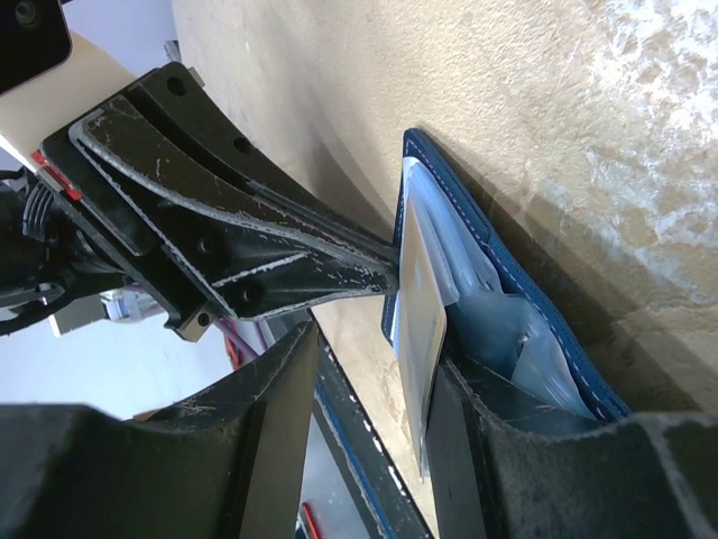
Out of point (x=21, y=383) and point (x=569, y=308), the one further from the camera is point (x=21, y=383).
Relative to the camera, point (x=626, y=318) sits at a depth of 9 cm.
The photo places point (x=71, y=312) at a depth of 116 cm.
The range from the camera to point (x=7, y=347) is 215 cm.
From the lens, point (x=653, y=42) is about 7 cm away.
